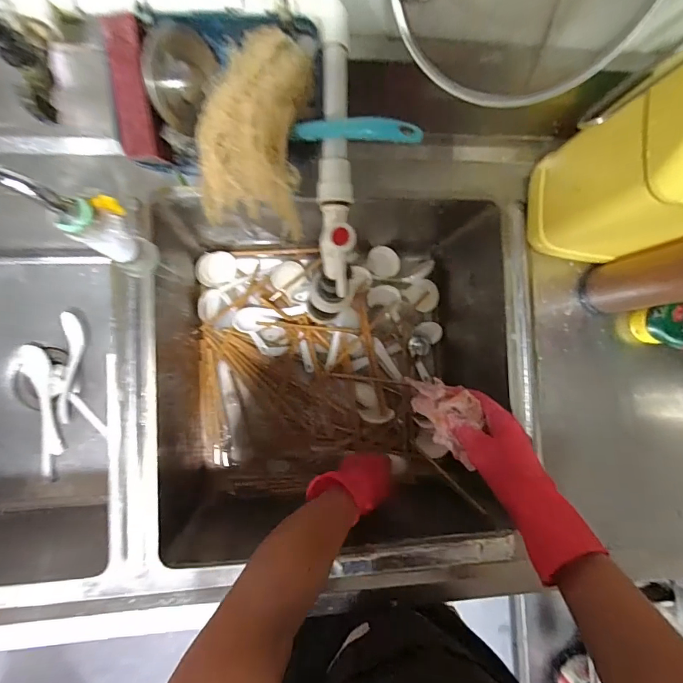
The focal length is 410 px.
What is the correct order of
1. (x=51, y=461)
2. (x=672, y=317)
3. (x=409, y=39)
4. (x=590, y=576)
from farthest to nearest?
1. (x=51, y=461)
2. (x=672, y=317)
3. (x=590, y=576)
4. (x=409, y=39)

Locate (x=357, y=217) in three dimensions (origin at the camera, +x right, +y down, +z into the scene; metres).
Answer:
(0.032, -0.236, 0.791)

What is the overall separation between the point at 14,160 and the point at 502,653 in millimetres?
1794

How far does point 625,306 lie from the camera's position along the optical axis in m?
0.508

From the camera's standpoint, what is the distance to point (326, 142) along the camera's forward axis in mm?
372

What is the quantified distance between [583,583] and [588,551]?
3.1cm

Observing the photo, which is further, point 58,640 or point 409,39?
point 58,640

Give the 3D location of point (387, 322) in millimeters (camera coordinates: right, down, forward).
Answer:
(90, -37, 809)

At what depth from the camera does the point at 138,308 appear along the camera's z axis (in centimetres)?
50.5

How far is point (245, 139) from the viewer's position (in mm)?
347

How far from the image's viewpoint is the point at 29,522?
754 mm

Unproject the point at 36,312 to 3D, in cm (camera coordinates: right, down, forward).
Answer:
(-58.9, -5.6, 80.0)

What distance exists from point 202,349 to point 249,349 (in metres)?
0.082

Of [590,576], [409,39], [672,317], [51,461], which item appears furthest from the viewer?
[51,461]

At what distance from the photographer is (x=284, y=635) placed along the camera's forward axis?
34.1cm

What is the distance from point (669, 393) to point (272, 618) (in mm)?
615

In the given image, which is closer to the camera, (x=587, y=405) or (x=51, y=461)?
(x=587, y=405)

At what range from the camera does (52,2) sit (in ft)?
1.085

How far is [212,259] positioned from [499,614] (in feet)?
4.855

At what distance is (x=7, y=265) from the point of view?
0.763 m

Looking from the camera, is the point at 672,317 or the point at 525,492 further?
the point at 672,317

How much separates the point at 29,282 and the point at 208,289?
349 millimetres

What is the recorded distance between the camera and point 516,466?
0.438 metres
